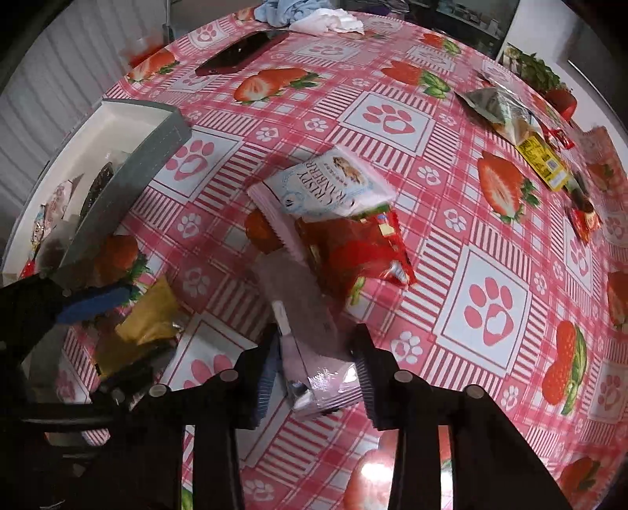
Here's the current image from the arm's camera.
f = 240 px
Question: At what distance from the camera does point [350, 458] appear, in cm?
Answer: Looks like 10.4 cm.

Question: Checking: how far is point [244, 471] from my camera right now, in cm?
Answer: The depth is 10.0 cm.

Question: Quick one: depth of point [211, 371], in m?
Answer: Around 0.120 m.

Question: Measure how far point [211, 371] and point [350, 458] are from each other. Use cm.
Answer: Estimated: 9.3 cm.

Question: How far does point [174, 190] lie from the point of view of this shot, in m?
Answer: Roughly 0.156 m from the viewpoint.

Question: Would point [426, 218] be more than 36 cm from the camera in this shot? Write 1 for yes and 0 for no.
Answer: 0

